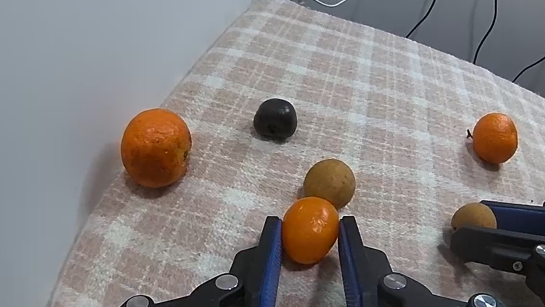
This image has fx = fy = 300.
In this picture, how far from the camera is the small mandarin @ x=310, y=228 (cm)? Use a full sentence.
The small mandarin @ x=310, y=228 is at a depth of 11.8 cm.

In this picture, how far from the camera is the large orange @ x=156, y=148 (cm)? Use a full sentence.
The large orange @ x=156, y=148 is at a depth of 11.9 cm.

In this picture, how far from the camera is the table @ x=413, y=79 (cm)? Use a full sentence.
The table @ x=413, y=79 is at a depth of 24.3 cm.

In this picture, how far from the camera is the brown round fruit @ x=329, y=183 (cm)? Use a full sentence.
The brown round fruit @ x=329, y=183 is at a depth of 13.8 cm.

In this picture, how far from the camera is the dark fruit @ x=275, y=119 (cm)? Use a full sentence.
The dark fruit @ x=275, y=119 is at a depth of 16.3 cm.

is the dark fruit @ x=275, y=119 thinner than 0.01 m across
no

